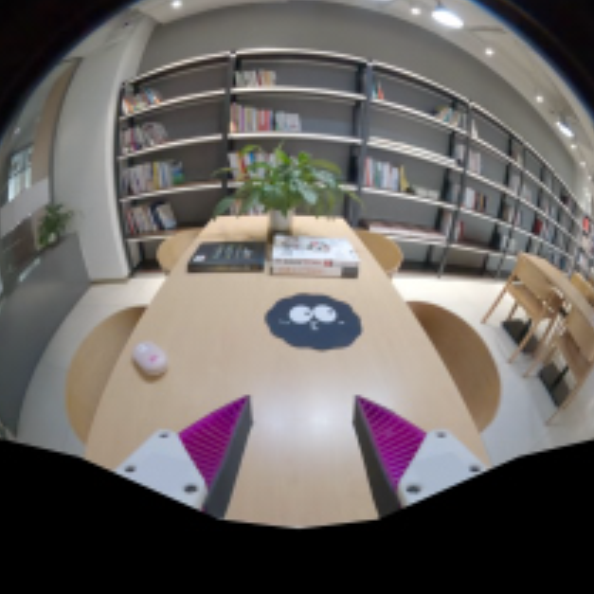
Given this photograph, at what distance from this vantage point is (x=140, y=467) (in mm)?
63

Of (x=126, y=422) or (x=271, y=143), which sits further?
(x=271, y=143)

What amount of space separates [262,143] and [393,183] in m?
1.236

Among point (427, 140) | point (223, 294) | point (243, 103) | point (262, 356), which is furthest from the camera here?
point (427, 140)

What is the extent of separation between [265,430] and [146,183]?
235.2 centimetres

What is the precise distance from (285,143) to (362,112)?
757mm

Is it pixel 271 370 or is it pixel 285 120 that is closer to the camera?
pixel 271 370

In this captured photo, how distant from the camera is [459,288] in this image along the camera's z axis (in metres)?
2.324

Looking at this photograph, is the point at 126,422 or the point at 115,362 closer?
the point at 126,422

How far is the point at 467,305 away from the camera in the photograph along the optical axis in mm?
2054

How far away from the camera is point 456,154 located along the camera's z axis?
1803 mm

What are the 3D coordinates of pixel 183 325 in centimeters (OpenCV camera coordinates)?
(-26.0, 6.4, 52.6)

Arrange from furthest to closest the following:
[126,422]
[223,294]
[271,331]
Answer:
1. [223,294]
2. [271,331]
3. [126,422]

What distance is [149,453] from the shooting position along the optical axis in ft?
0.247

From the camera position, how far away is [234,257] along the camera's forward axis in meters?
0.760

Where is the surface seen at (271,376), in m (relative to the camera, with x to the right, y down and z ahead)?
(-0.046, 0.142, 0.428)

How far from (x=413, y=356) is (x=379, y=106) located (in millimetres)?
2172

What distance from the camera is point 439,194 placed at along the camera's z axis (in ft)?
7.148

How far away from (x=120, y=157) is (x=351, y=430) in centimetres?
252.9

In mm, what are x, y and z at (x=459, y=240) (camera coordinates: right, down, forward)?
(1852, -665, 2355)

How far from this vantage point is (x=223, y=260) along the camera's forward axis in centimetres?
73.9

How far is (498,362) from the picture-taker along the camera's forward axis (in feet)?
4.554

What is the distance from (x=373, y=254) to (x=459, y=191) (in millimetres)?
1688
